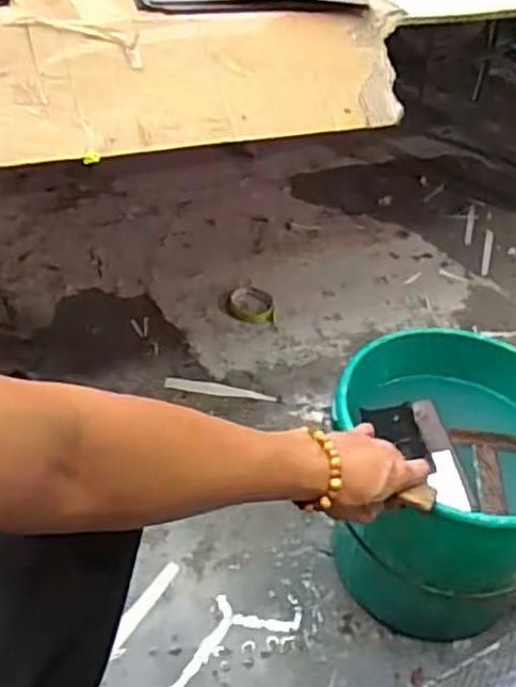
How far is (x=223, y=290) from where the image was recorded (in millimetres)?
1282

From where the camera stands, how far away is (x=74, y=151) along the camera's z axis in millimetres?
682

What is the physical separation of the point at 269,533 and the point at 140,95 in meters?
0.561

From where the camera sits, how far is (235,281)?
1303mm

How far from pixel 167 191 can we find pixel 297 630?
1.024m

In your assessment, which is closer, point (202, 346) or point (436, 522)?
point (436, 522)

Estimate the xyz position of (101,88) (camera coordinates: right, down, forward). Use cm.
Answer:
(-16.8, -27.4, 72.3)

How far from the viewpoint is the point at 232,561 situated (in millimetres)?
891

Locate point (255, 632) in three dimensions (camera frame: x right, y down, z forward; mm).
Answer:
(-2, 326, 829)

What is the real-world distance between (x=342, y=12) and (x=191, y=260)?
0.634m

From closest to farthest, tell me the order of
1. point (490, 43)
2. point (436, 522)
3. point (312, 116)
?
1. point (436, 522)
2. point (312, 116)
3. point (490, 43)

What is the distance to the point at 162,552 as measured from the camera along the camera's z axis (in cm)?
89.2

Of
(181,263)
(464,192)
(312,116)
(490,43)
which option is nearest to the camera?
(312,116)

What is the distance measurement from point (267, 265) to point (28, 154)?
0.737 meters

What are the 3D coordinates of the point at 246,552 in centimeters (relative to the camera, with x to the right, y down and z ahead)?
(-1.3, 25.9, 90.0)

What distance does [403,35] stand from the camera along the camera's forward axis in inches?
85.50

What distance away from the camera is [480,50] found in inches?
84.26

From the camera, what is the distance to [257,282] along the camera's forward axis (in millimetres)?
1311

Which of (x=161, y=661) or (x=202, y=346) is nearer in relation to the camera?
(x=161, y=661)

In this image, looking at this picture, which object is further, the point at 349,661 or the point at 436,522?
the point at 349,661

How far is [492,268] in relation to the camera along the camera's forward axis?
138.6 cm

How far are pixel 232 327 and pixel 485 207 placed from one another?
0.754 meters

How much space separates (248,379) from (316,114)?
487 mm
